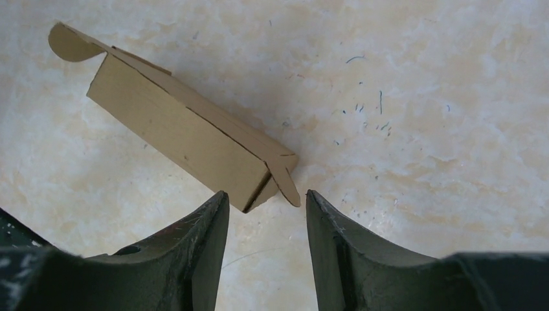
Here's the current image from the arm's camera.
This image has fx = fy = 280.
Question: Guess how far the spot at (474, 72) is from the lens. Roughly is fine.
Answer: It's about 28 centimeters away.

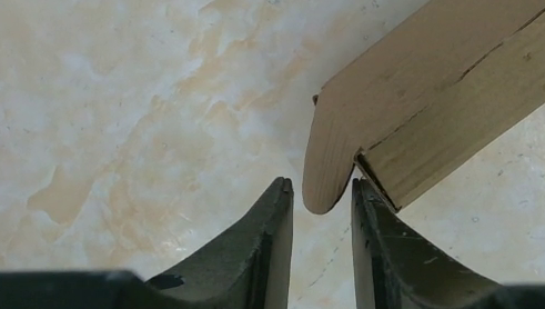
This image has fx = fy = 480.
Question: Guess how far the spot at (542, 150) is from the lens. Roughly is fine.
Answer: It's about 24 centimeters away.

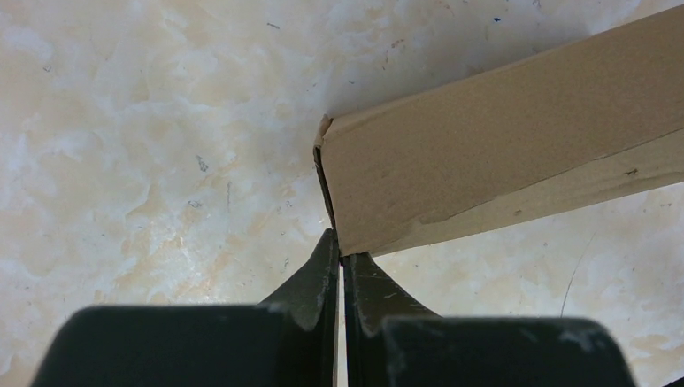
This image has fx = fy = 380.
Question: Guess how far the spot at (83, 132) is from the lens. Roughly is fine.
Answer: It's about 22 centimeters away.

